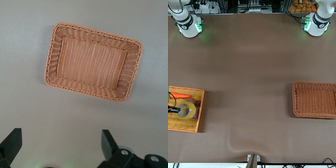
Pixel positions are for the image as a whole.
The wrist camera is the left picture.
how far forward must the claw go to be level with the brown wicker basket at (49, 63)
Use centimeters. 37.3 cm
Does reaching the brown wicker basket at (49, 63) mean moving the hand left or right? Left
